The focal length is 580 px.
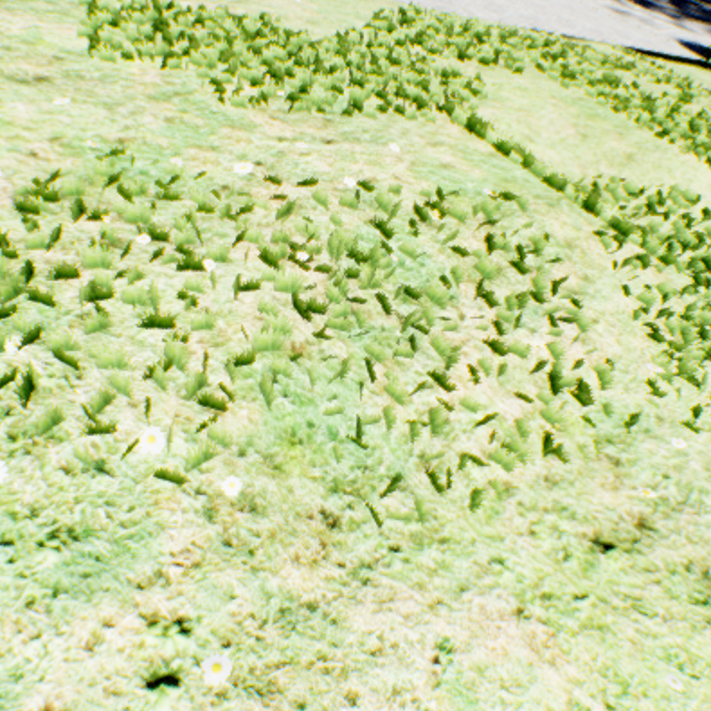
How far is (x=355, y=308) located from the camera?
2390mm

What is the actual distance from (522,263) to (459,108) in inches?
37.4

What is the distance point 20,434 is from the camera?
5.49ft

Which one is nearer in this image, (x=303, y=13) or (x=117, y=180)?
(x=117, y=180)

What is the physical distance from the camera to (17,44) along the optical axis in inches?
125

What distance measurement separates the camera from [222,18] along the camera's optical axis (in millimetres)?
4312

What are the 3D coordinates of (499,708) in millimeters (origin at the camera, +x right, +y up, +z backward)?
(410, -1003, -1749)

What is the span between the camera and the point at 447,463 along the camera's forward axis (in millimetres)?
2283

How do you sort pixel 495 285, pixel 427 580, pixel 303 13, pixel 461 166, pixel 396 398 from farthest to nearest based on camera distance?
pixel 303 13, pixel 461 166, pixel 495 285, pixel 396 398, pixel 427 580

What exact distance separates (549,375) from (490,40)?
446 centimetres

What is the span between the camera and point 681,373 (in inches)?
123

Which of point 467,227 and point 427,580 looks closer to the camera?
point 427,580

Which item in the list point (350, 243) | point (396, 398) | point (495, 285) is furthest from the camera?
point (495, 285)

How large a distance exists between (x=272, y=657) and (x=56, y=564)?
65cm

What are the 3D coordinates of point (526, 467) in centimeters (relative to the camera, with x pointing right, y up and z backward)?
(70, -45, -243)

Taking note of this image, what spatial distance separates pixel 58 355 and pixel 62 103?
179 cm

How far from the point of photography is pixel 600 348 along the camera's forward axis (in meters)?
2.99

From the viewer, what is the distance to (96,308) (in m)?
1.89

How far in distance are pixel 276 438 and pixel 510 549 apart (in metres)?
0.94

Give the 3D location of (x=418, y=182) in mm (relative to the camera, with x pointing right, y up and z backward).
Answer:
(345, 962, -3122)

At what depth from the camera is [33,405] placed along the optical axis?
67.0 inches

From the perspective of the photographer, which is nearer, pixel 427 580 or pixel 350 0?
pixel 427 580

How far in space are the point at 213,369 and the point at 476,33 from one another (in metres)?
5.35
